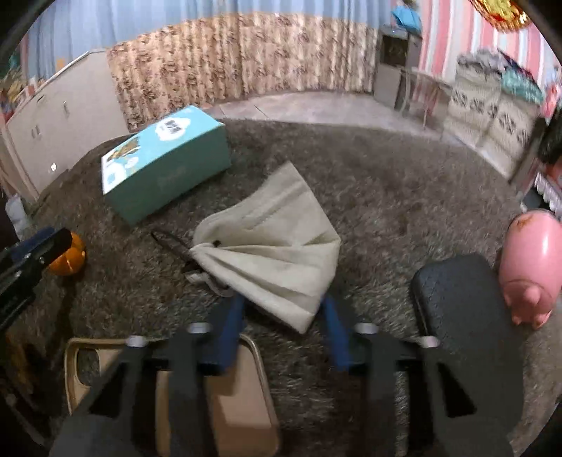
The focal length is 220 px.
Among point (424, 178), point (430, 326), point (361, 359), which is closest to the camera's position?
point (361, 359)

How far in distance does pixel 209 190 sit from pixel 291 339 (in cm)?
13.4

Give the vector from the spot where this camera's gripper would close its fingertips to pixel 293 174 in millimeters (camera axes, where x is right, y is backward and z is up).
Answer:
(7, -15, 75)

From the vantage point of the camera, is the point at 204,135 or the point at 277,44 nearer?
the point at 204,135

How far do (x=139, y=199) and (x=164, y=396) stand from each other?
0.142 m

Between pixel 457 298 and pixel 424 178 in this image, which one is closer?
pixel 457 298

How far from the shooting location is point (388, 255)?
0.449 feet

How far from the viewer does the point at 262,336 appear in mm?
109

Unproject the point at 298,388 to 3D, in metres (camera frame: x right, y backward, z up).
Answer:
(0.009, -0.090, -0.082)

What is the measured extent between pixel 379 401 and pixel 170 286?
134 mm

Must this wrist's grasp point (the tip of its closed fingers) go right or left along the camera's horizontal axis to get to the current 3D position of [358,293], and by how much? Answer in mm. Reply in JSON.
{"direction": "right", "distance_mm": 45}

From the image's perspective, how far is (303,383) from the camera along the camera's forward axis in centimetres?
9.2

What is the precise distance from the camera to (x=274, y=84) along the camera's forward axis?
1872 mm

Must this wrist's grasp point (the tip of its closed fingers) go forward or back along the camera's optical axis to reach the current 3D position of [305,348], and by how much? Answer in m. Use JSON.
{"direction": "back", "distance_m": 0.025}

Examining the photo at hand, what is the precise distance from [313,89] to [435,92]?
136.7cm

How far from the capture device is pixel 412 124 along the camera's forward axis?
1643mm

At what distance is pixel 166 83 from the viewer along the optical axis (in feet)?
4.664

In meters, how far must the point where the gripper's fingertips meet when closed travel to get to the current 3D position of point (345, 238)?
0.055

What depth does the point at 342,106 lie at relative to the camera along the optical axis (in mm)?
1793

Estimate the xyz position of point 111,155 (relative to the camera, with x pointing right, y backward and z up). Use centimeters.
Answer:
(-16.2, -14.9, 7.2)

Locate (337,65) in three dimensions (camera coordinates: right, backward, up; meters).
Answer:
(0.622, -1.849, 1.855)

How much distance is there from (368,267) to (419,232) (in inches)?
2.30

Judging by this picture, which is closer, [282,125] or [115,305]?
[115,305]

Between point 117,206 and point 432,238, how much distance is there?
0.251 metres

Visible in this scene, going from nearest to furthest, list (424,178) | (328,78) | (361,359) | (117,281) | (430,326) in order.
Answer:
(361,359), (430,326), (117,281), (424,178), (328,78)

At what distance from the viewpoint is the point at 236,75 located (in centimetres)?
165.0

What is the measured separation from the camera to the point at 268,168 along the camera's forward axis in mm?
187
